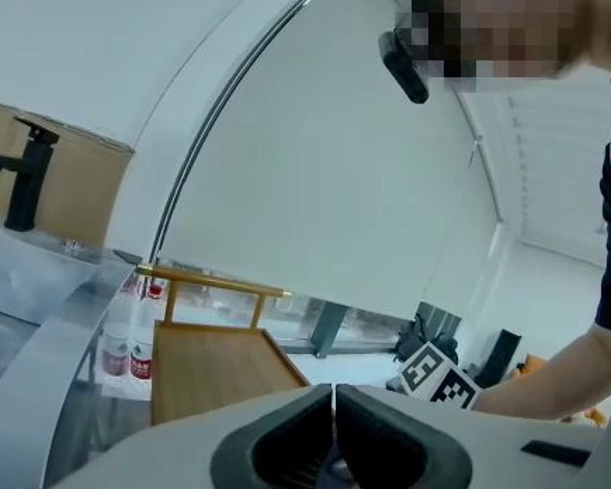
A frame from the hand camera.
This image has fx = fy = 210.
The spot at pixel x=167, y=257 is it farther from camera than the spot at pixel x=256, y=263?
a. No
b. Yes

a

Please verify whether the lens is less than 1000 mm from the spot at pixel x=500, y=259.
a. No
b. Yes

a

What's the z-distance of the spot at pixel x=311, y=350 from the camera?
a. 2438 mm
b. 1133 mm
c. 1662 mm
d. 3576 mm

b

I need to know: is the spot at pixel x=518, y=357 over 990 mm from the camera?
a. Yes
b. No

a

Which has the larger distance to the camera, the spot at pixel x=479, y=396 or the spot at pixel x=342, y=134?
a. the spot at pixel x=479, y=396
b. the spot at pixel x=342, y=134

b

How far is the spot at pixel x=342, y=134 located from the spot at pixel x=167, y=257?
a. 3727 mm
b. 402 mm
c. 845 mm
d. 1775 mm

c

